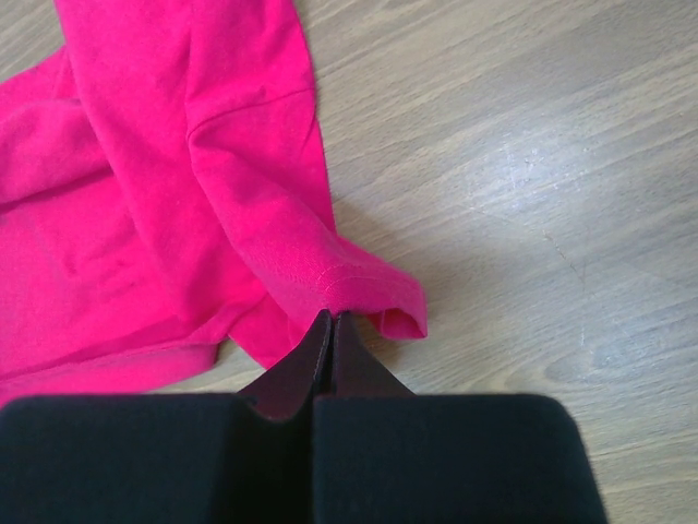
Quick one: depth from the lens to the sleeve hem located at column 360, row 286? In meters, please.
0.165 m.
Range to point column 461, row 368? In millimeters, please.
About 228 mm.
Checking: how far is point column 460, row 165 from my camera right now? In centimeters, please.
Its depth is about 22.3 cm.
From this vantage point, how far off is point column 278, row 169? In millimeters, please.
I'd say 237 mm.
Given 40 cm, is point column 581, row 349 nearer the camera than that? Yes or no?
Yes.
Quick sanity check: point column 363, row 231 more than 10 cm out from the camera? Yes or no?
Yes.
